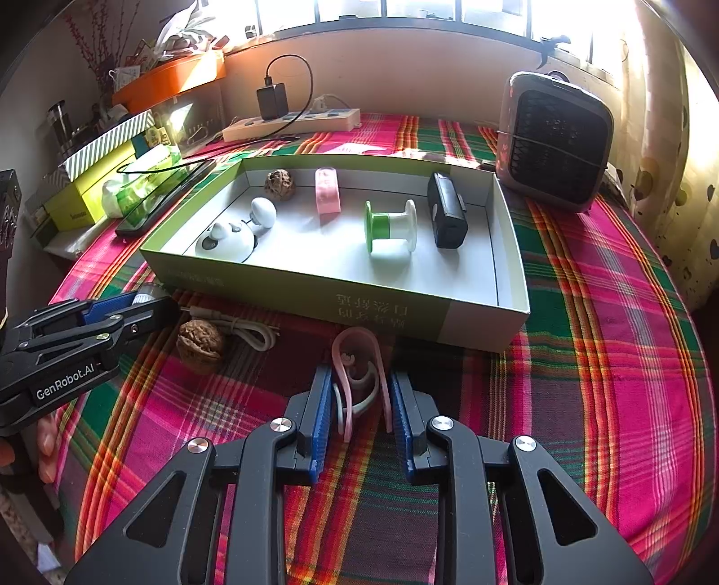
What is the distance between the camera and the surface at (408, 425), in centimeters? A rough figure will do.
8
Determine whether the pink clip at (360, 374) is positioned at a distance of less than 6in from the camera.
Yes.
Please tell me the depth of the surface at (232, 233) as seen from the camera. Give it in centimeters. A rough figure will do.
17
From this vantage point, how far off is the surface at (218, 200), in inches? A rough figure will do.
9
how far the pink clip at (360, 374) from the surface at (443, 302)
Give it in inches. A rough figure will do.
2
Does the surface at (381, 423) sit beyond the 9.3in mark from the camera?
No.
